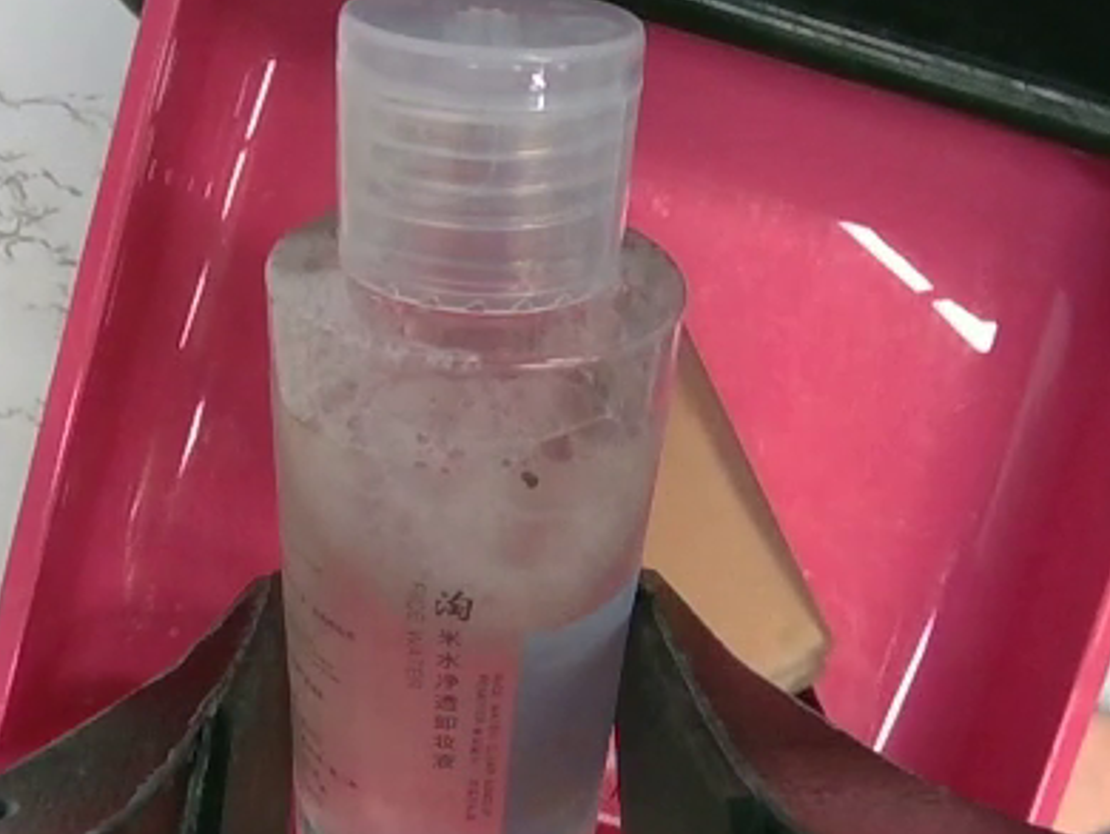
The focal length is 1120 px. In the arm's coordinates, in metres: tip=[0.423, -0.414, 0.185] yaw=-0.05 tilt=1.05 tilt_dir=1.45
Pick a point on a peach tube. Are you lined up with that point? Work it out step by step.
Peach tube: at (741, 528)
Going straight down, the gripper lands at: (465, 599)
Error right in the image ≈ 0.045 m
Error up in the image ≈ 0.011 m
Image right, in the arm's axes = (cos(yaw), sin(yaw)) = (cos(-0.05), sin(-0.05)) = (0.999, -0.050)
Image up, in the arm's axes = (-sin(yaw), cos(yaw)) = (0.050, 0.999)
Move = error right * image right + error up * image up = 0.045 * (0.999, -0.050) + 0.011 * (0.050, 0.999) = (0.046, 0.009) m
New position = tip + move = (0.423, -0.414) + (0.046, 0.009) = (0.469, -0.405) m
Distance to move = sqrt(0.046^2 + 0.009^2) = 0.047 m
Lined up (within 0.02 m)? 0.047 >= 0.02, so no
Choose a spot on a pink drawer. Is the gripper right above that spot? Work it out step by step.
Pink drawer: at (974, 428)
Going straight down, the gripper lands at: (465, 599)
Error right in the image ≈ 0.098 m
Error up in the image ≈ 0.032 m
Image right, in the arm's axes = (cos(yaw), sin(yaw)) = (cos(-0.05), sin(-0.05)) = (0.999, -0.050)
Image up, in the arm's axes = (-sin(yaw), cos(yaw)) = (0.050, 0.999)
Move = error right * image right + error up * image up = 0.098 * (0.999, -0.050) + 0.032 * (0.050, 0.999) = (0.100, 0.027) m
New position = tip + move = (0.423, -0.414) + (0.100, 0.027) = (0.523, -0.387) m
Distance to move = sqrt(0.100^2 + 0.027^2) = 0.104 m
Lined up (within 0.02 m)? 0.104 >= 0.02, so no
